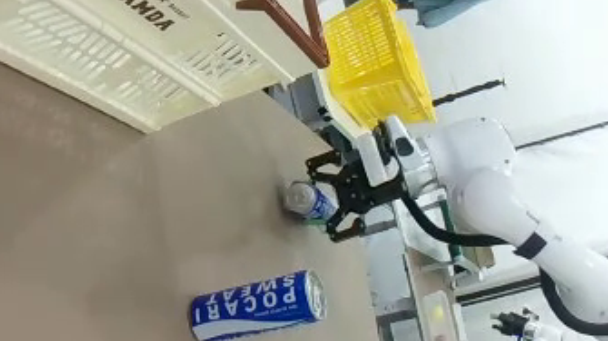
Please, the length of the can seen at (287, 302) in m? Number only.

0.136

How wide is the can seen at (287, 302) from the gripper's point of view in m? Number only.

0.050

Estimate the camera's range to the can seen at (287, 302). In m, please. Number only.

0.614

